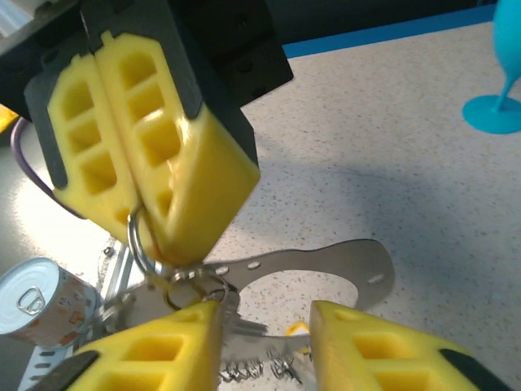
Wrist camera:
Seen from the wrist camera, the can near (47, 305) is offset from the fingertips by 0.195 meters left.
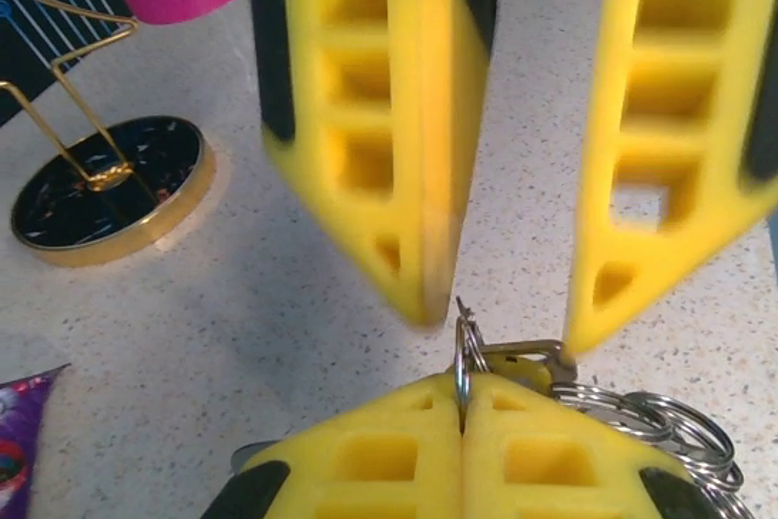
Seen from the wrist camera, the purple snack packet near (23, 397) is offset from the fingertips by 0.251 meters left.
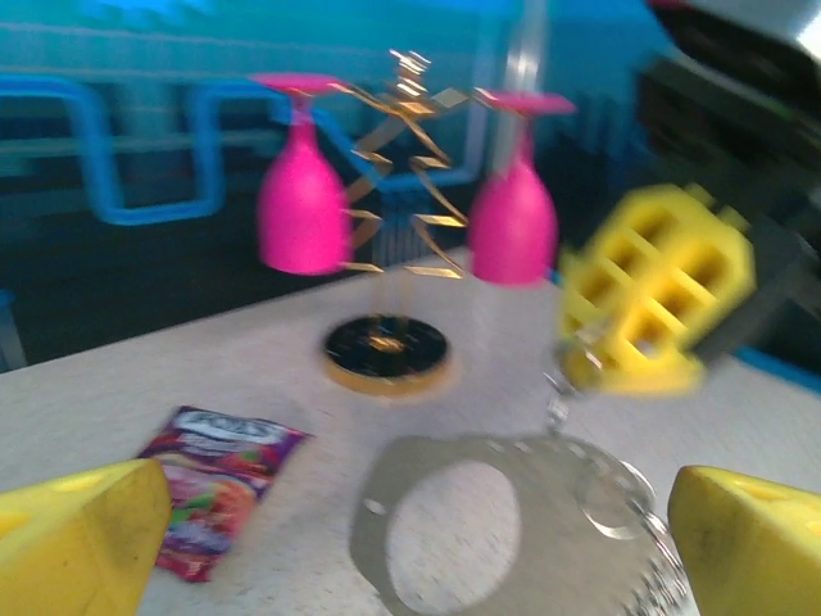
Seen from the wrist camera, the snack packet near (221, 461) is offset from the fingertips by 0.160 meters left.
